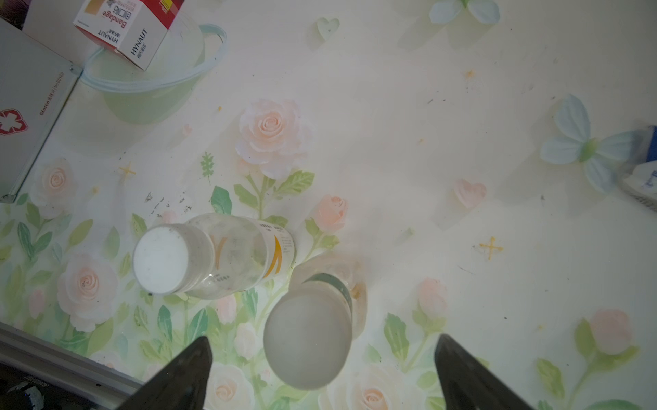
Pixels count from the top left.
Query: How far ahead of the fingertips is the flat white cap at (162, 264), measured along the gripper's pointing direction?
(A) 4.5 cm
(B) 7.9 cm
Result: (A)
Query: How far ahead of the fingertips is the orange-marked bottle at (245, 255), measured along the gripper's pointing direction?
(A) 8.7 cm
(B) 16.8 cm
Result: (A)
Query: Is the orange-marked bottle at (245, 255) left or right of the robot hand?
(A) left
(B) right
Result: (A)
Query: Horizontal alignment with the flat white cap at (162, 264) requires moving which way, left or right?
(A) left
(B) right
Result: (A)
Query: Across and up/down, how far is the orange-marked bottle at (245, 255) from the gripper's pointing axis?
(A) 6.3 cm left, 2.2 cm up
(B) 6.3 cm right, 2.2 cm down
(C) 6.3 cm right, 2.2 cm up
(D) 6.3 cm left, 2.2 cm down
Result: (D)
